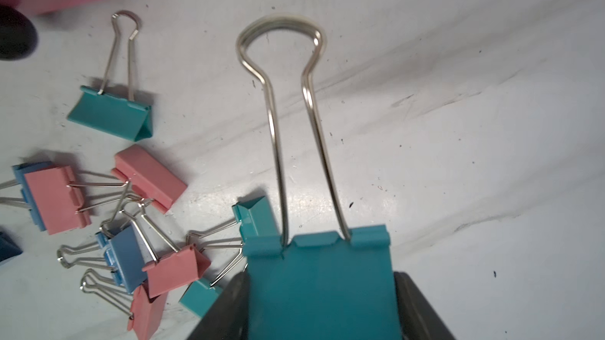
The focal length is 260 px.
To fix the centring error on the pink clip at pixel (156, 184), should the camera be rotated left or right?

left

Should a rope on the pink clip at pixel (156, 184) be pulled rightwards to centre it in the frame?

yes

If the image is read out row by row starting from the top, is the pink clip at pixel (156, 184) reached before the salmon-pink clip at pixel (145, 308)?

yes

